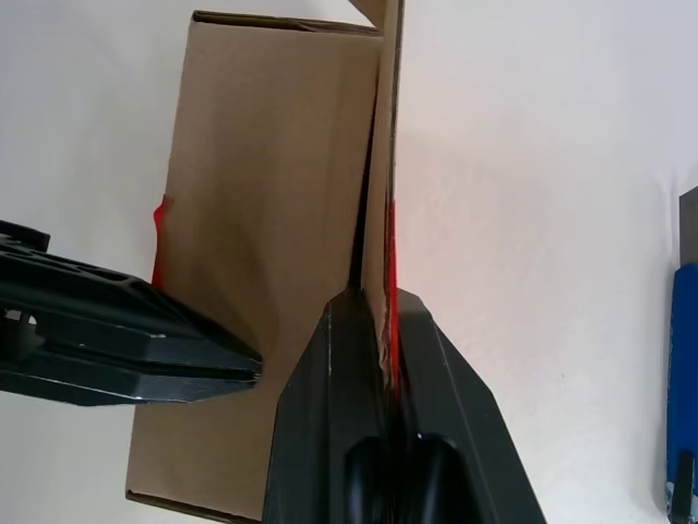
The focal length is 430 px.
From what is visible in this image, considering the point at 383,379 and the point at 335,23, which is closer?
the point at 383,379

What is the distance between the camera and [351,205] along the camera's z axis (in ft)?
0.360

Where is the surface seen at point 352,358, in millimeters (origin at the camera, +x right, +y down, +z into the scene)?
(2, 15, 66)

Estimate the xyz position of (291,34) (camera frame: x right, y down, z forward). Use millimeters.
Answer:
(-13, -62, 116)

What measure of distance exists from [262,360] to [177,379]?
22 millimetres

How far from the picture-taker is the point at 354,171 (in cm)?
11.0

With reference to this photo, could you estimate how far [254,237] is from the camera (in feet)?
0.391

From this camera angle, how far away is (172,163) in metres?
0.123

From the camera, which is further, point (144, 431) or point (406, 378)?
point (144, 431)

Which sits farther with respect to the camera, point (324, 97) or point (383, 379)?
point (324, 97)

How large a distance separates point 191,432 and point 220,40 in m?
0.110

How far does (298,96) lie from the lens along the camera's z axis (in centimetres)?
11.6

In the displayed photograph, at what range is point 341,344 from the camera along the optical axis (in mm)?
69

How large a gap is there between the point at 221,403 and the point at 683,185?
0.750 feet

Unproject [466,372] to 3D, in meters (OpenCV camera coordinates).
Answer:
(0.019, 0.017, 0.066)

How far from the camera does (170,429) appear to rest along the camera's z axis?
0.392 ft

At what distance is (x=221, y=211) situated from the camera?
0.121 metres

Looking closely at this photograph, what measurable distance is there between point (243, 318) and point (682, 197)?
0.702ft

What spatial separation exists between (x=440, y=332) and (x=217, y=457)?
3.13 inches

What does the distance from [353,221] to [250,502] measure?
80 millimetres

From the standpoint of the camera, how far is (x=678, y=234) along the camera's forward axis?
0.205m
